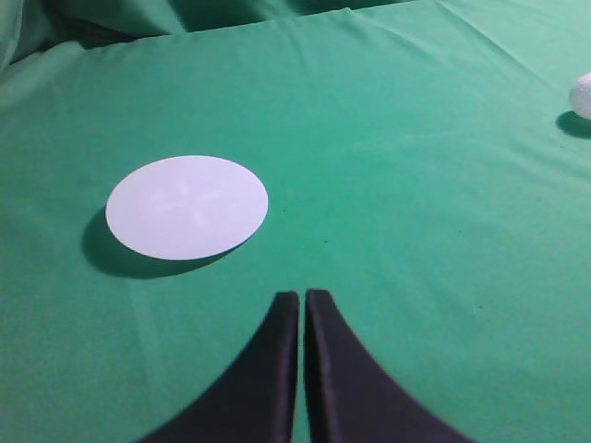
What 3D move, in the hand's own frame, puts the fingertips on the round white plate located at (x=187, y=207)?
8.4 centimetres left, then 5.0 centimetres down, then 21.6 centimetres forward
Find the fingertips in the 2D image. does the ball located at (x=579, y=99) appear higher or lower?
higher
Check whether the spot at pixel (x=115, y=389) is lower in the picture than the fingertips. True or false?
true
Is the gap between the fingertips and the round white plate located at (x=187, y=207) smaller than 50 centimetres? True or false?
true
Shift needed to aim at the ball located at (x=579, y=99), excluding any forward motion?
23.7 centimetres right, then 1.8 centimetres up
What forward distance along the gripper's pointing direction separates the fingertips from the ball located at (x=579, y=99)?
around 29.7 centimetres
